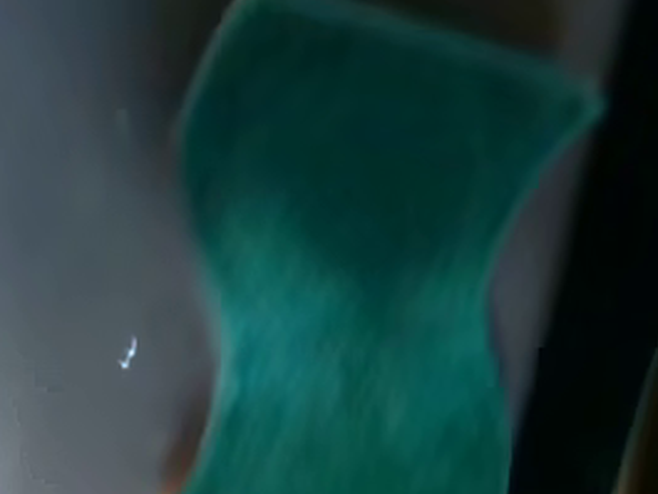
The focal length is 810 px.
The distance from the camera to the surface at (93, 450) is 18.5 cm.
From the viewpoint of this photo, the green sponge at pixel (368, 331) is 15.3 cm away.
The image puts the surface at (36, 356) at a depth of 18.1 cm.
